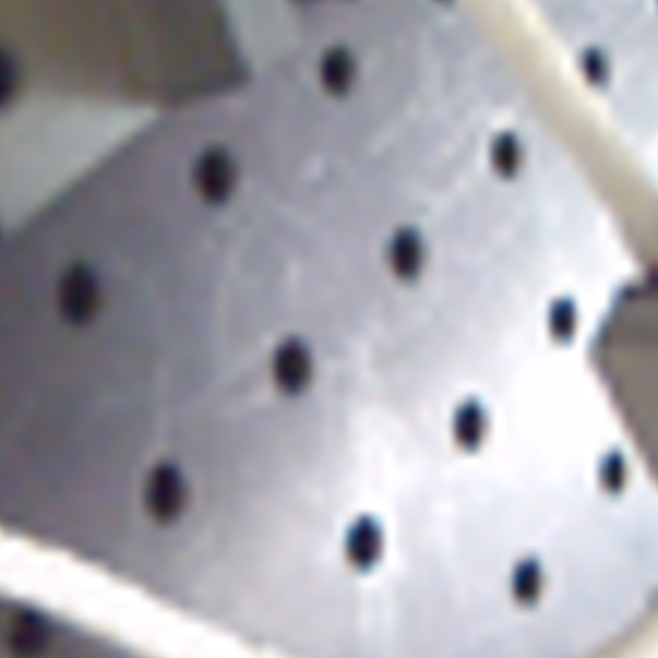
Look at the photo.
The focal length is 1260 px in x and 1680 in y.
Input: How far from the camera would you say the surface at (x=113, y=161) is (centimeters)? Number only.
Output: 17.1
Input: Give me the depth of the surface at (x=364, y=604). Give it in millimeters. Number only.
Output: 195
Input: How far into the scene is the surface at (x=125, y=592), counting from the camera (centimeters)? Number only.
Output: 15.9
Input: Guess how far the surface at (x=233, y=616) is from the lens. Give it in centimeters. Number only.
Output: 18.3
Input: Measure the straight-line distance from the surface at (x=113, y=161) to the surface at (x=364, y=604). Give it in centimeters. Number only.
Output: 6.5
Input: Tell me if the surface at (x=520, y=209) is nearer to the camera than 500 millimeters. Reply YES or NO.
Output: YES
